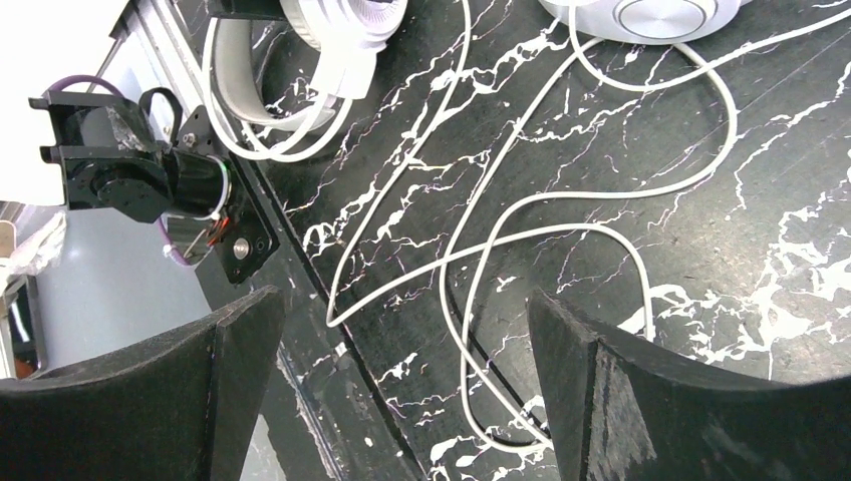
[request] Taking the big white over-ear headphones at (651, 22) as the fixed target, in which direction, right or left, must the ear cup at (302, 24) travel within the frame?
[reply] right
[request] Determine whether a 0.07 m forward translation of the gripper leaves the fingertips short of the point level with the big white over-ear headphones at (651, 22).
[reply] yes
